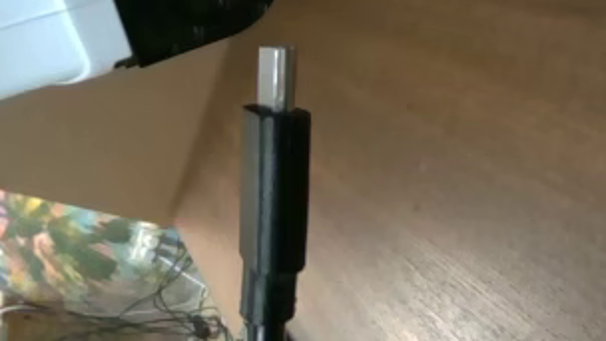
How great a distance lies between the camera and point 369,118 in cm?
53.4

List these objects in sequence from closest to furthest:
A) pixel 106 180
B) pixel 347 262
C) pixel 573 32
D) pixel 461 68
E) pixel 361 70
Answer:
pixel 573 32
pixel 461 68
pixel 347 262
pixel 361 70
pixel 106 180

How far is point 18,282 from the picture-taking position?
2383 mm

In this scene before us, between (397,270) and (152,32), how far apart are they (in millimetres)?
286

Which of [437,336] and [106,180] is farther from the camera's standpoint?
[106,180]

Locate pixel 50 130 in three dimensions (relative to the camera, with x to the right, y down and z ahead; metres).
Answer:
(-0.310, -0.049, 0.781)

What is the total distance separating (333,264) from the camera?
0.530 meters

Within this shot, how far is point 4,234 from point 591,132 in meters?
2.344

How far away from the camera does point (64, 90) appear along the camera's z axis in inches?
30.52

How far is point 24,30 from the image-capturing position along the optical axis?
217 mm

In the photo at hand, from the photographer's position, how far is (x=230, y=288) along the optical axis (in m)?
0.677

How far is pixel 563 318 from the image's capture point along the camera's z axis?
1.106ft

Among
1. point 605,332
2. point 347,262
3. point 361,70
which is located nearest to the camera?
point 605,332

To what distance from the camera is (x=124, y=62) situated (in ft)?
0.758

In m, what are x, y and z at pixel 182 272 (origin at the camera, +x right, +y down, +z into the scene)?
(-0.493, 0.415, 2.603)

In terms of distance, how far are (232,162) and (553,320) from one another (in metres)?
0.463

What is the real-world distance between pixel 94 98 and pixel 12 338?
5.921ft

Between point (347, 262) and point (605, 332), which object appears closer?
point (605, 332)

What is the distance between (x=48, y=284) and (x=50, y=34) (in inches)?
95.81

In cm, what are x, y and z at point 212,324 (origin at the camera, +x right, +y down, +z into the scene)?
(-36.4, 61.2, 254.4)

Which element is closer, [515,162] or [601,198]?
[601,198]

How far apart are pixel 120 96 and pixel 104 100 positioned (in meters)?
0.020

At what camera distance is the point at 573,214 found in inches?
13.69
